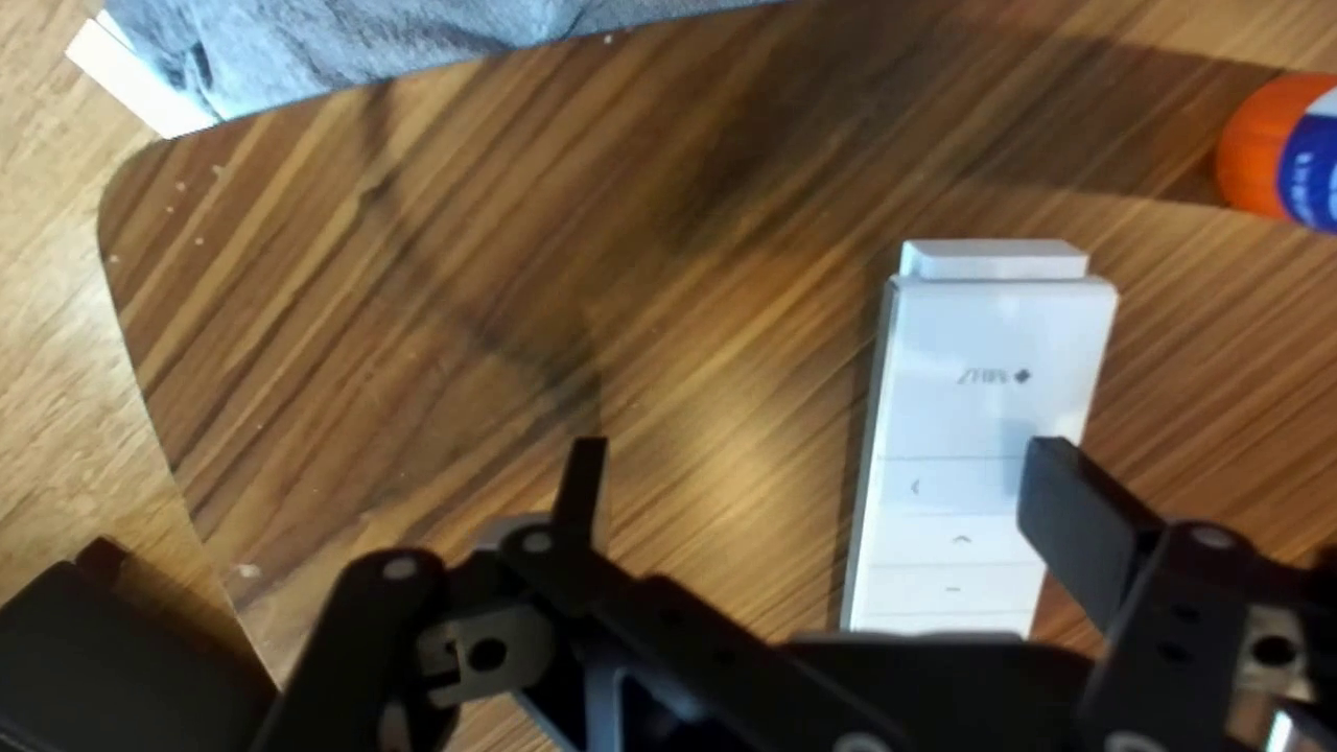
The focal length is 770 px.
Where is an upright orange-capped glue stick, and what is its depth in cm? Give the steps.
Position in the image: (1269, 147)
Endpoints: (1275, 79), (1275, 218)
Size in pixels = 218 − 79 = 139 px
Real size ≈ 2.7 cm
Depth = focal length × real size / size in pixels = 770 × 2.7 / 139 = 15.0 cm
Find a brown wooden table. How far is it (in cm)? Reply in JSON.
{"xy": [710, 345], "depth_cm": 16.9}
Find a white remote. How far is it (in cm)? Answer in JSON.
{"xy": [971, 418], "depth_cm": 15.8}
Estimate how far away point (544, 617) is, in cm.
10.9
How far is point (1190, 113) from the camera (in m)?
0.15
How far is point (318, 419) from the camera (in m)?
0.17
